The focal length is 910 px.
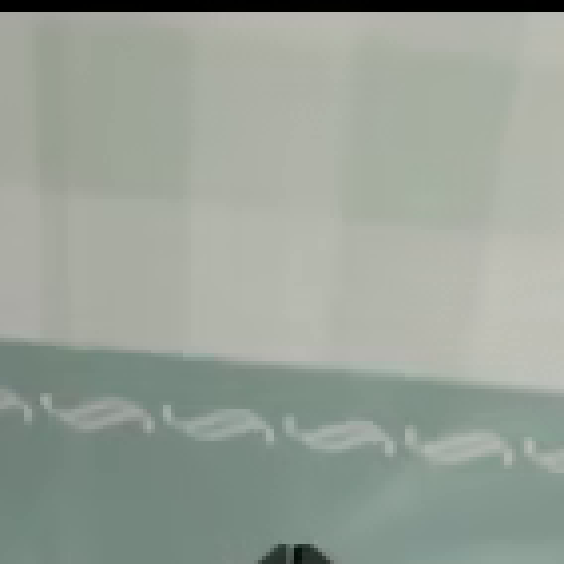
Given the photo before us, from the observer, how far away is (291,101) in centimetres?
24.1

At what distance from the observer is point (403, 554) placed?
0.923 feet

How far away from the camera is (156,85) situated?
0.24 meters

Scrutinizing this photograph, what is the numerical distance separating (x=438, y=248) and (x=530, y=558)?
0.350ft

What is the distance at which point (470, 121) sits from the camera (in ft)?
0.80

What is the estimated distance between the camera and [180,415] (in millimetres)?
270

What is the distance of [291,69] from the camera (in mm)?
238

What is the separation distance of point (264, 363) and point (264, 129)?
0.219 ft

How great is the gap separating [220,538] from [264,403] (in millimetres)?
49

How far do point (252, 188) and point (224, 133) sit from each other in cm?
1.6

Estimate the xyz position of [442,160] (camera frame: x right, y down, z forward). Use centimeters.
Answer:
(4.2, -3.2, 24.6)

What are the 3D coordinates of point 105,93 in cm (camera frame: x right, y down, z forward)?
(-4.5, -4.8, 24.0)

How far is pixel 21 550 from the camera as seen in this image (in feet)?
0.94

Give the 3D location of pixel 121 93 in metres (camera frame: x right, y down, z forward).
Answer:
(-0.041, -0.048, 0.240)

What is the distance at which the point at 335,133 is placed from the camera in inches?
9.57

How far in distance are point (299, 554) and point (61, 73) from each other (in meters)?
0.14

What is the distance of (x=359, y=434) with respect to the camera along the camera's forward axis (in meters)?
0.27

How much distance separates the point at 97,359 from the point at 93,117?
6.9 cm
